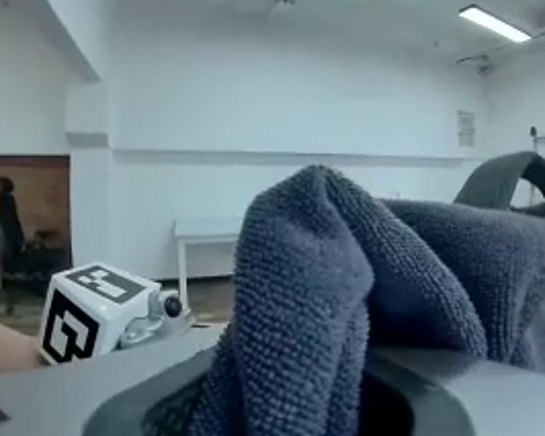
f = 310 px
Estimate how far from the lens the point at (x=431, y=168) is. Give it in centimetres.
426.2 cm
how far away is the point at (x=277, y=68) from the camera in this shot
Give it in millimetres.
3369 mm
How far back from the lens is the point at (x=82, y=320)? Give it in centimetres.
19.1 cm
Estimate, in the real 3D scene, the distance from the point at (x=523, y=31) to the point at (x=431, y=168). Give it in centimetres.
226.9 cm
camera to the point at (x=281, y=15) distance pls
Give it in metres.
3.270 m
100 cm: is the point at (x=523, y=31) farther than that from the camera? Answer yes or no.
yes
